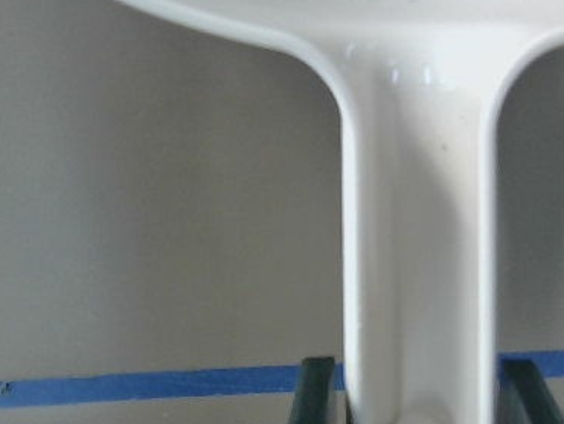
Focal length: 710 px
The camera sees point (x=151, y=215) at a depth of 21 centimetres.
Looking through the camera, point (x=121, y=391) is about 22 centimetres away.
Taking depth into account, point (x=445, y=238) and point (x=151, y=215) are 10 centimetres apart.
